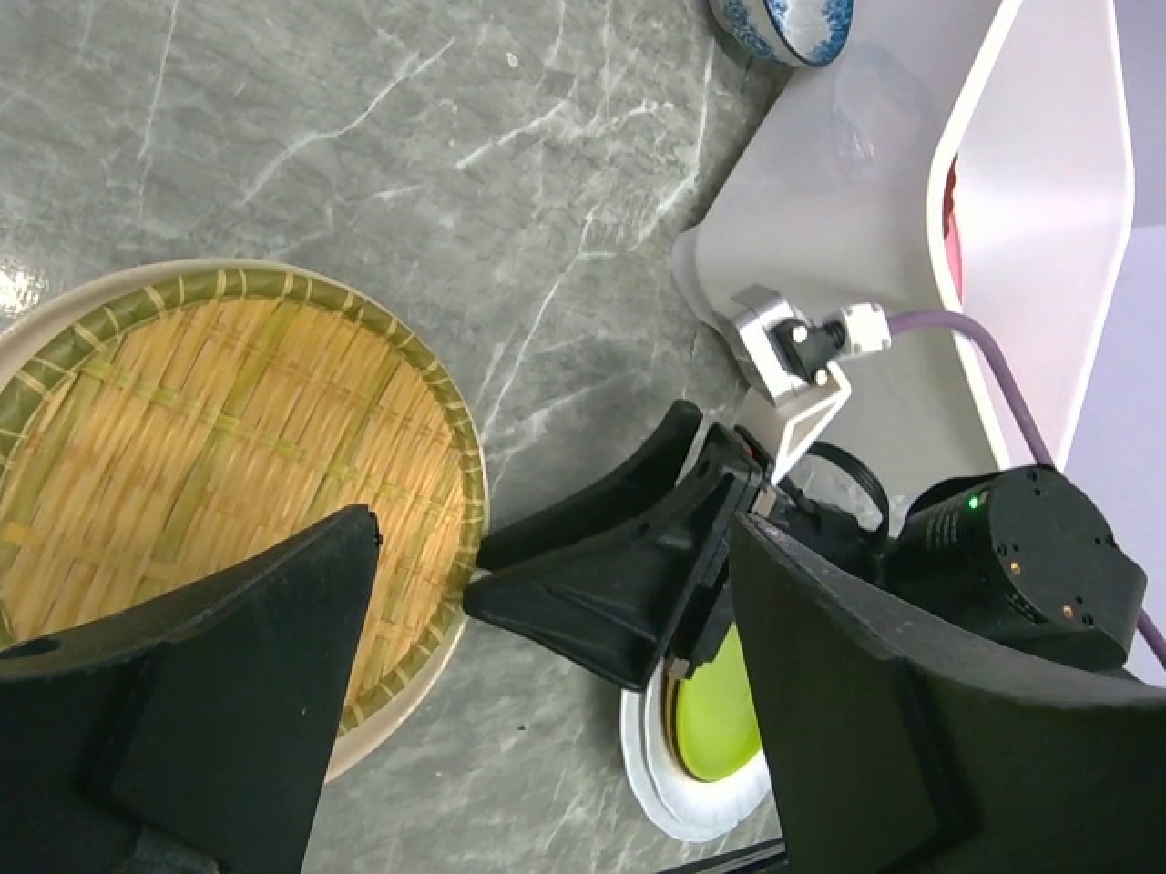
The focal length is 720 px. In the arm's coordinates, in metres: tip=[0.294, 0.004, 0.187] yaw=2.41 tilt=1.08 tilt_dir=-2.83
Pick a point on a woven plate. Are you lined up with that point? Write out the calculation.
Woven plate: at (204, 410)
Going straight down, the gripper lands at: (274, 479)
Offset right in the picture: about -0.026 m
Offset up in the picture: about 0.025 m
Picture right, in the arm's axes = (cos(yaw), sin(yaw)) = (cos(2.41), sin(2.41)) = (-0.744, 0.668)
Picture up, in the arm's axes = (-sin(yaw), cos(yaw)) = (-0.668, -0.744)
Move = offset right * picture right + offset up * picture up = -0.026 * (-0.744, 0.668) + 0.025 * (-0.668, -0.744) = (0.003, -0.036) m
Target = tip + move = (0.294, 0.004) + (0.003, -0.036) = (0.297, -0.032) m
Distance to move = sqrt(0.003^2 + (-0.036)^2) = 0.036 m
Lined up (within 0.02 m)? 0.036 >= 0.02, so no
